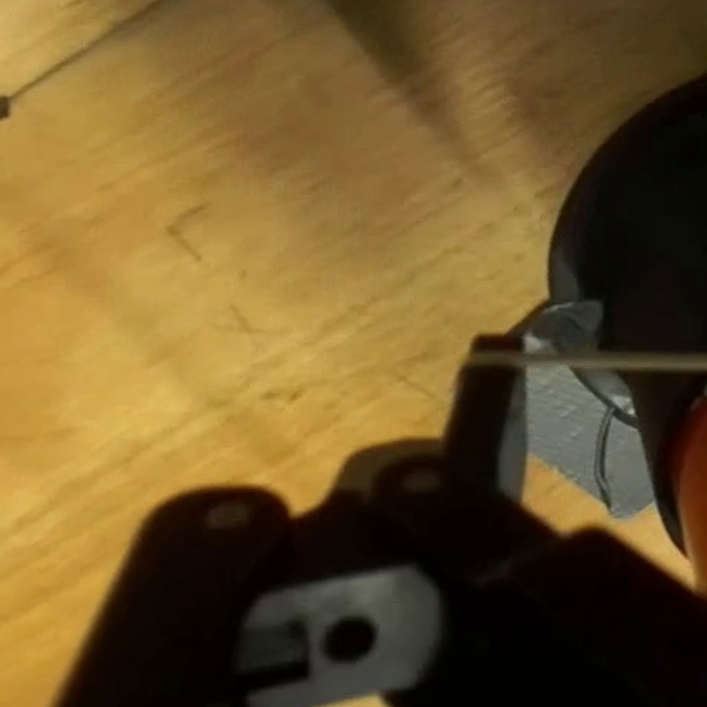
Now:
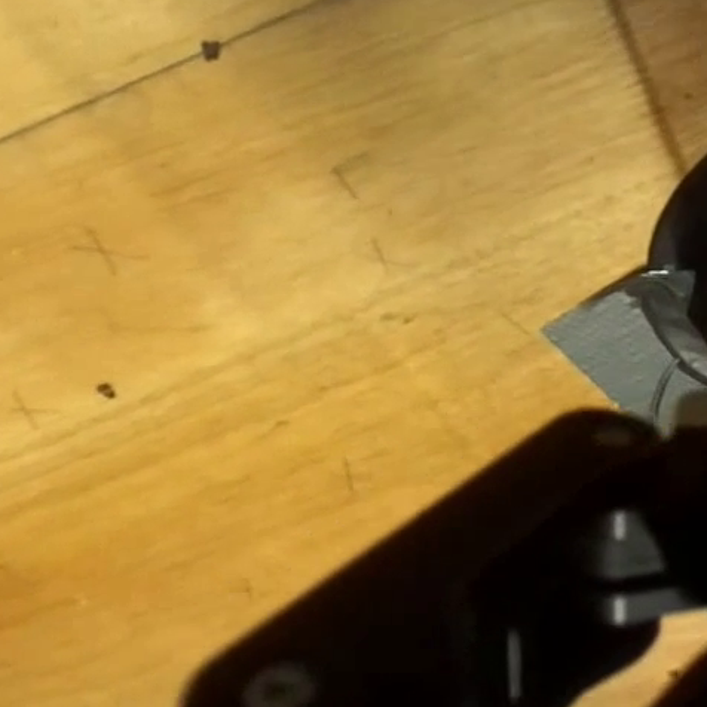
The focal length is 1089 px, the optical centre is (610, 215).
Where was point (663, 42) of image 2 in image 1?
[508, 35]
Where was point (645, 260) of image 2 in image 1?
[546, 294]
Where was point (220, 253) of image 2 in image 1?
[65, 342]
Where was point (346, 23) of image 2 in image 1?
[143, 57]
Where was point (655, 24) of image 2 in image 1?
[494, 15]
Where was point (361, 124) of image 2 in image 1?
[188, 173]
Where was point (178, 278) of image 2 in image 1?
[25, 377]
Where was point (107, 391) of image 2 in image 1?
out of view
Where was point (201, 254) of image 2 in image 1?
[44, 346]
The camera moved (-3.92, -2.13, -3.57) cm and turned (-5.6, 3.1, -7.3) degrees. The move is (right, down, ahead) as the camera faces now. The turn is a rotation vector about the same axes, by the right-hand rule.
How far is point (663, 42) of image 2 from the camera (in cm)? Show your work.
Same point in image 1: (508, 35)
Lens distortion: small
With the camera's turn undone = (508, 35) rotated by (5.6, -3.1, 7.3) degrees = (477, -93)
Disparity in x = 477 − 663 = -186 px
Pixels from centre = 477 − 610 = -133 px
Depth = (focal length × move right − pixels from centre × move ahead) / disparity = (1089 × (-3.92) − (-133) × (-3.57)) / (-186) = (-4268.88 − 474.81) / (-186) = -4743.69 / (-186) = 25.5 cm
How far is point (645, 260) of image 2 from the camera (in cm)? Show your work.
Same point in image 1: (546, 294)
Lens distortion: small
With the camera's turn undone = (546, 294) rotated by (5.6, -3.1, 7.3) degrees = (484, 175)
Disparity in x = 484 − 645 = -161 px
Pixels from centre = 484 − 610 = -126 px
Depth = (focal length × move right − pixels from centre × move ahead) / disparity = (1089 × (-3.92) − (-126) × (-3.57)) / (-161) = (-4268.88 − 449.82) / (-161) = -4718.7 / (-161) = 29.3 cm
